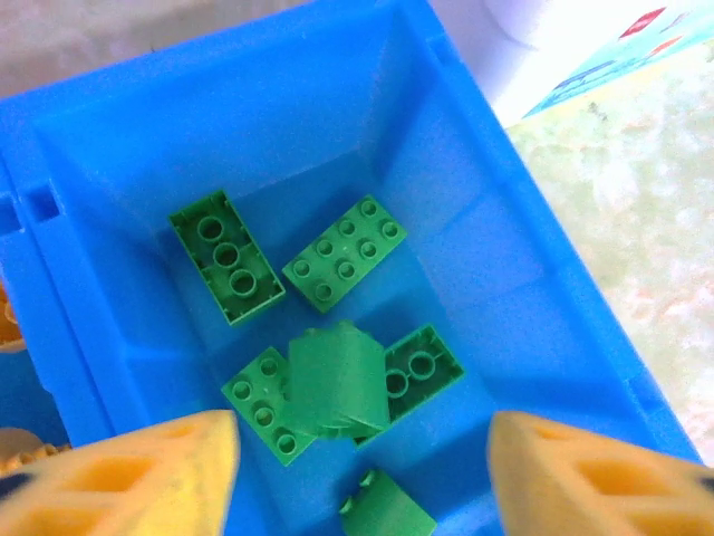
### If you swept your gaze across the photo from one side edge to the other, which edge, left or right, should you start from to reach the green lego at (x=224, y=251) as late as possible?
right

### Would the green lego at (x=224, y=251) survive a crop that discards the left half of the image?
no

